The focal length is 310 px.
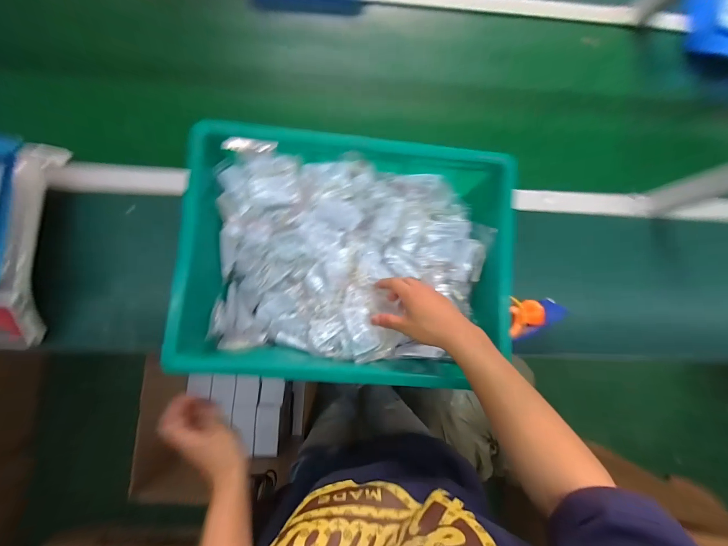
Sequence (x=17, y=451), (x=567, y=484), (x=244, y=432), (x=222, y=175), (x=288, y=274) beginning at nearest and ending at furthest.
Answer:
(x=567, y=484) < (x=222, y=175) < (x=288, y=274) < (x=244, y=432) < (x=17, y=451)

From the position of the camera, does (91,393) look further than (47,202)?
Yes

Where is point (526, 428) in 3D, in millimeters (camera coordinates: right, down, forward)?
(170, 162, 320)

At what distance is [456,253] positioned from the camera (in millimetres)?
528

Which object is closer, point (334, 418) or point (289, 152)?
point (289, 152)

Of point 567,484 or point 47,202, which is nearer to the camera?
point 567,484

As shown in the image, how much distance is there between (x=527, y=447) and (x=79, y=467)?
1827mm

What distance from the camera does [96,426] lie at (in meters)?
1.36

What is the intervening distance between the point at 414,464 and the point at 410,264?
320 mm

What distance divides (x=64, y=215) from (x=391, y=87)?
2.602ft

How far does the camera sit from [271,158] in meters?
0.47

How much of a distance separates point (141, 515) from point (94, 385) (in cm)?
61.1

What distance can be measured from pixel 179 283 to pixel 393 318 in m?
0.30

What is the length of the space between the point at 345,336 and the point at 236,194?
0.28 metres

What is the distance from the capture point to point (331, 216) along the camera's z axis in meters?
0.48

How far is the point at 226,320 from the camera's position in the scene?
0.53 metres

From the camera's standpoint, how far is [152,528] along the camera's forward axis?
135.4 centimetres

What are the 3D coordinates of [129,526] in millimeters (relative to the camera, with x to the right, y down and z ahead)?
(-1008, 1089, 1318)

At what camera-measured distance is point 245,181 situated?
0.48 m

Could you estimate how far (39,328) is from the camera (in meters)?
0.54

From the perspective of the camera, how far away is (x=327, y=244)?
50.2 centimetres

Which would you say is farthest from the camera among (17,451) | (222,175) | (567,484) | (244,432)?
(17,451)

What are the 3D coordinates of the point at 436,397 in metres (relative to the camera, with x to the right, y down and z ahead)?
(0.241, 0.412, 1.019)
